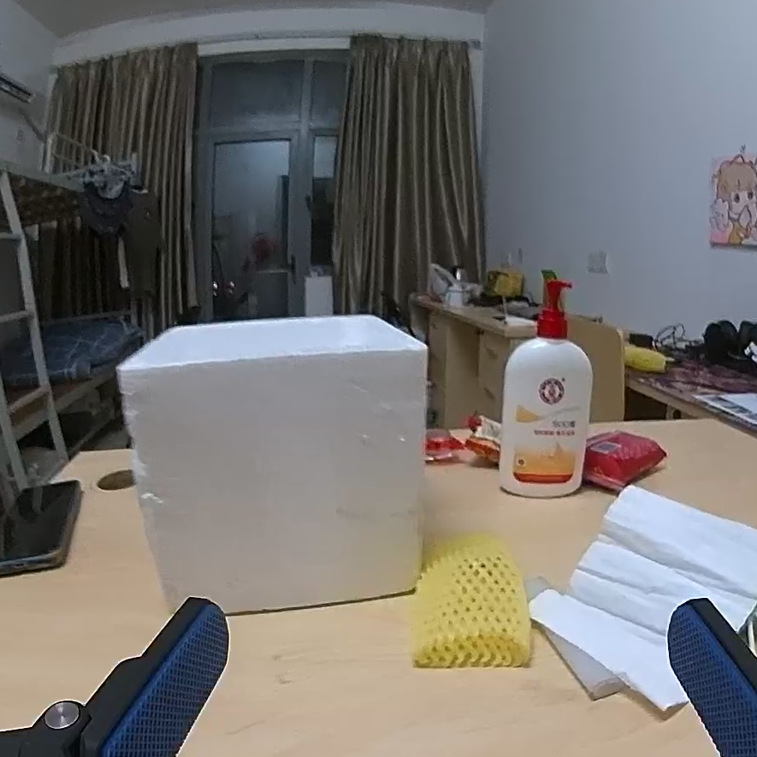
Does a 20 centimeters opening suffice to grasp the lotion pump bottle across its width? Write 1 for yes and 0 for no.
1
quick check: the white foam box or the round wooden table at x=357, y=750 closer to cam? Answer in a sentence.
Looking at the white foam box and the round wooden table, the camera sits closer to the round wooden table.
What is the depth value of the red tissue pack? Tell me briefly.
The red tissue pack sits 49.9 centimeters from the camera.
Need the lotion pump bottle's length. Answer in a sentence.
The estimate for the length of the lotion pump bottle is 20.0 centimeters.
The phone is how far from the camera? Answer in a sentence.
The z-distance from the camera to the phone is 34.4 centimeters.
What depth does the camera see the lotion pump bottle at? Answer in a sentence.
The range from the camera to the lotion pump bottle is 45.1 centimeters.
